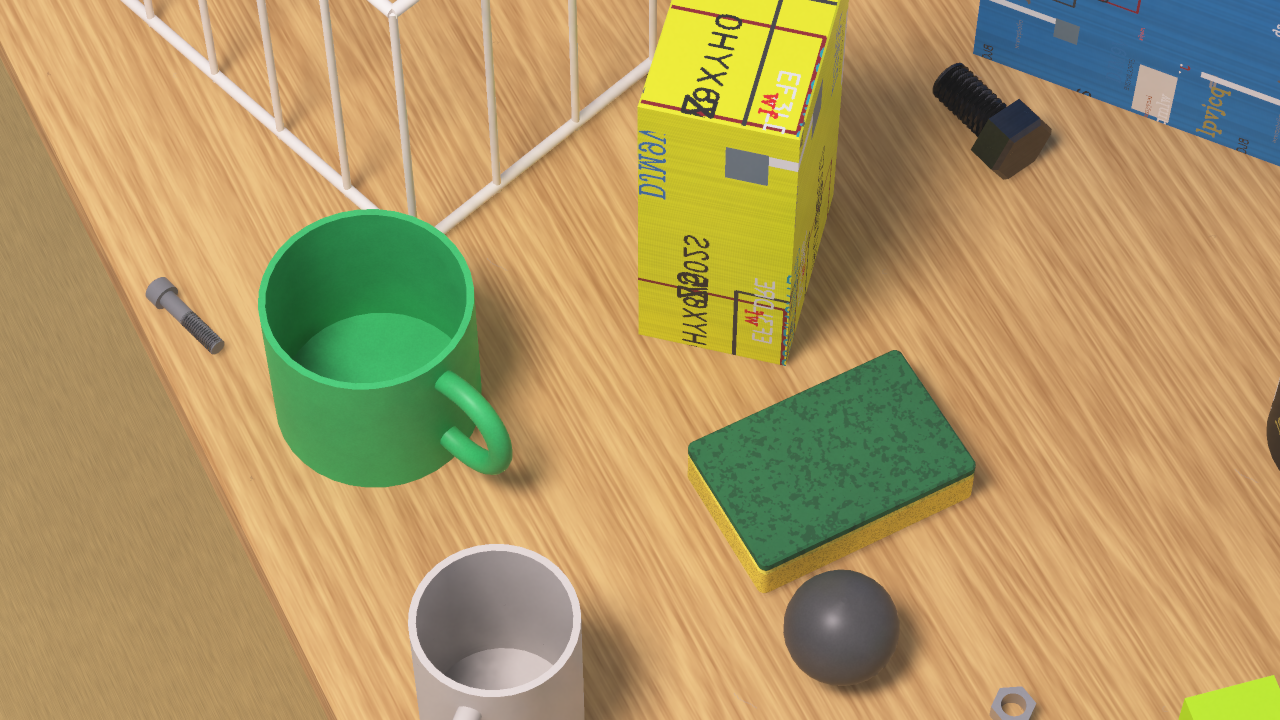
Q: How far from the camera would you say the ball located at <841, 627> is in centimeters? No need to be exact. Don't use digits.
A: One hundred thirty-seven centimetres.
Q: Tell me the distance between the camera and the box located at <737, 170>. In centimeters, please. No need to be exact. Don't use digits.
A: One hundred thirty-eight centimetres.
Q: Find the distance between the box located at <737, 170> and the nut located at <1015, 698>. In centimeters, please. No need to be exact. Don't use digits.
A: Twenty-four centimetres.
Q: is the sponge located at <830, 470> closer than 300 centimetres to the camera
A: Yes.
Q: What is the distance between the camera and pixel <1075, 209> in centimeters? No need to be exact. Don't use digits.
A: One hundred fifty-three centimetres.
